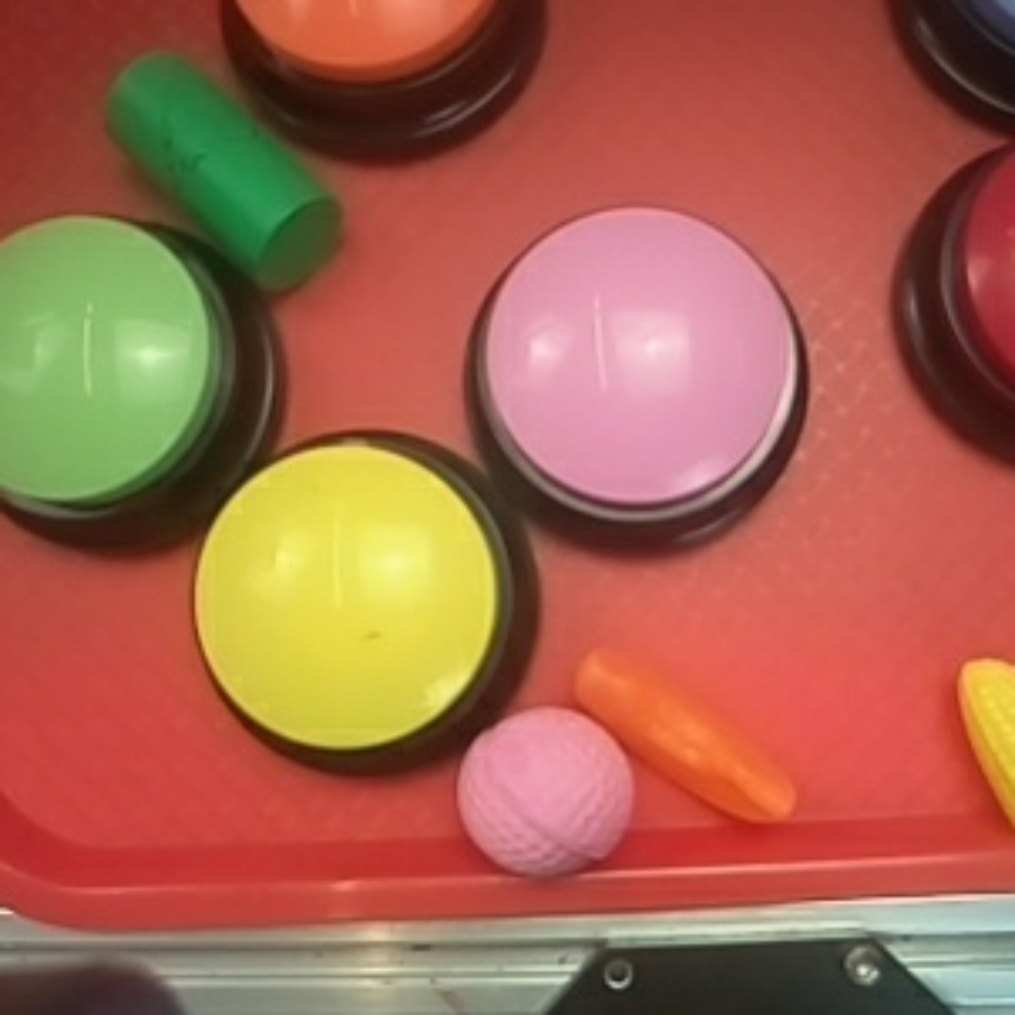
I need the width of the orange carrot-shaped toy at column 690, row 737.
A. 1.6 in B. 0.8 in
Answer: B
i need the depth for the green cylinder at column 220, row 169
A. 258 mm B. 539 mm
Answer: A
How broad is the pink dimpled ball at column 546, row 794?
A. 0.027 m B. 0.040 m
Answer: B
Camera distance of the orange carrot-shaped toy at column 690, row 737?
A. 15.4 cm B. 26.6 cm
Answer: B
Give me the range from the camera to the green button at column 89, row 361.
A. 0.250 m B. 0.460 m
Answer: A
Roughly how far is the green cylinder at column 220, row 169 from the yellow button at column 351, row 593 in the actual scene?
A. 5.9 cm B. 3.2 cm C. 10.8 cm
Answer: C
